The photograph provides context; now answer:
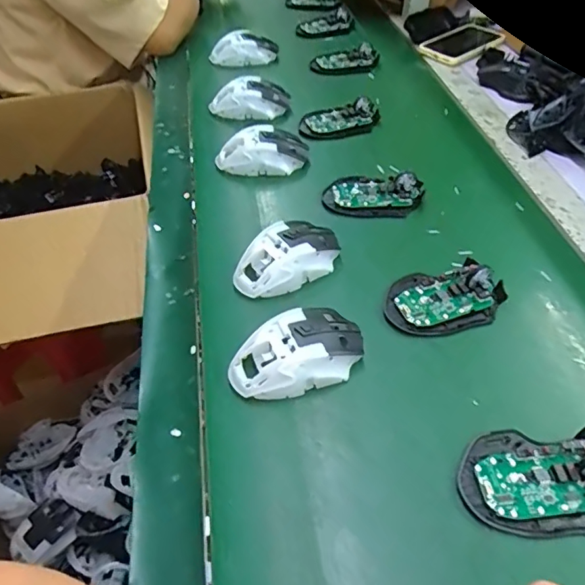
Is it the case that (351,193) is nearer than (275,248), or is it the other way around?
(275,248)

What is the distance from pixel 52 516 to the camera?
68.7 cm

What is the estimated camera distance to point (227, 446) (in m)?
0.385

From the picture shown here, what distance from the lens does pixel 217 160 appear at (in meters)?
0.619

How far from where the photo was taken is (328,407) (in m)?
0.406

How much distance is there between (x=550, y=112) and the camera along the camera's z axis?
2.147 feet

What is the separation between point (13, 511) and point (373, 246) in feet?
1.960

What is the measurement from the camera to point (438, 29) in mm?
884

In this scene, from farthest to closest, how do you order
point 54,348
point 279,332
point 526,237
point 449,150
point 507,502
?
1. point 54,348
2. point 449,150
3. point 526,237
4. point 279,332
5. point 507,502

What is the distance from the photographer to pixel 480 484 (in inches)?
13.85

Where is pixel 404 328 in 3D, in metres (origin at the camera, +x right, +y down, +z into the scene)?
(0.103, 0.033, 0.454)

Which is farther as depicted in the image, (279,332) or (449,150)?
(449,150)

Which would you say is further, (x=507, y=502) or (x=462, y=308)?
(x=462, y=308)

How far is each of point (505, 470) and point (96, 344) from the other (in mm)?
1179

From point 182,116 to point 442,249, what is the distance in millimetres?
414

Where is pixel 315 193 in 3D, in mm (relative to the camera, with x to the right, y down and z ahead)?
(28, -118, 588)

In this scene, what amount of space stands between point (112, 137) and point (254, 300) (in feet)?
2.283

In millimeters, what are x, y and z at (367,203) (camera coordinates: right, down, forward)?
(86, -102, 567)

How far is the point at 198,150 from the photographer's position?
0.648 metres

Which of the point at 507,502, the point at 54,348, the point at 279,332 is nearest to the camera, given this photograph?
the point at 507,502

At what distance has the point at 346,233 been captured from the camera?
1.789 ft

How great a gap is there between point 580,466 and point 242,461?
243 mm

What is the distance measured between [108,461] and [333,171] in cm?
50.6
